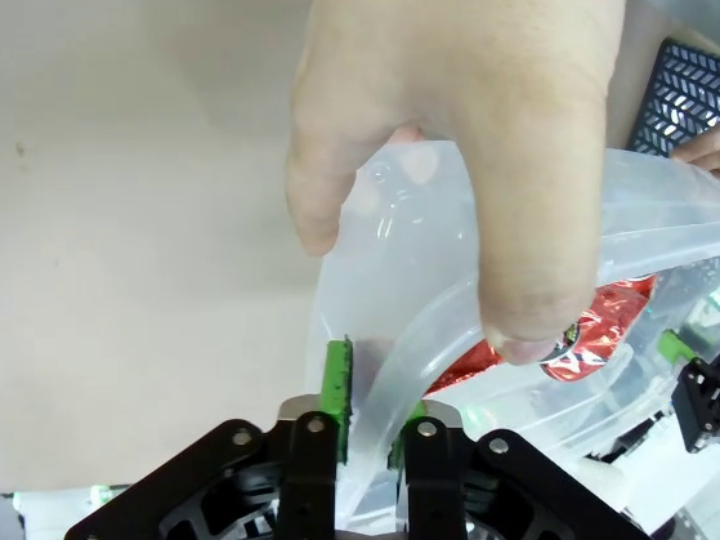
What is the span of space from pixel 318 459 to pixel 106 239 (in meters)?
0.270

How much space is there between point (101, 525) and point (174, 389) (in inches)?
14.50

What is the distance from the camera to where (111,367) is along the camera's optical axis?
1.201 ft

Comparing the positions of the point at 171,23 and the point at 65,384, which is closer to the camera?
the point at 171,23

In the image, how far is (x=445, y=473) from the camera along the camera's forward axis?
0.095 m

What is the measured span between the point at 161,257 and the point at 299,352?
17.4 centimetres

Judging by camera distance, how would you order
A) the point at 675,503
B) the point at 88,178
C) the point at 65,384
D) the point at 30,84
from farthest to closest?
1. the point at 675,503
2. the point at 65,384
3. the point at 88,178
4. the point at 30,84

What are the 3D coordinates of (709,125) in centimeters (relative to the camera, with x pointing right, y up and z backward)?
(34.6, 13.9, -35.2)

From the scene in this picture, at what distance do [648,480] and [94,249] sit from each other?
78.47 inches

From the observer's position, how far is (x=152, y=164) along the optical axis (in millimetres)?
280

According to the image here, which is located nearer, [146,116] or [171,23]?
[171,23]

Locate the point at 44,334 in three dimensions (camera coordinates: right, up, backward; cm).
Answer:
(-25.8, -5.4, -31.8)

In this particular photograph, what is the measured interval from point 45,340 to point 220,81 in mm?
254

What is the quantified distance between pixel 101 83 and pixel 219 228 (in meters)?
0.136

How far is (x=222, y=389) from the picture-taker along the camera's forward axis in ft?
1.429

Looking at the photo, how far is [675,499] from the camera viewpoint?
143.5 centimetres

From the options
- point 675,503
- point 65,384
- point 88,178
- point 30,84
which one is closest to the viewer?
point 30,84

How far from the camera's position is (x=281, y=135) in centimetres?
30.5

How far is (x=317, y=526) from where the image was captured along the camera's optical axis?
0.258 feet

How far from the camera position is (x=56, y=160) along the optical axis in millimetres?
248

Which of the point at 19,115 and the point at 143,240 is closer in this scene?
the point at 19,115

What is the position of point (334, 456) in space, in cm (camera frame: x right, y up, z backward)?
(-0.5, -4.1, -9.7)

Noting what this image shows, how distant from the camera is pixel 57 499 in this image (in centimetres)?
52.1
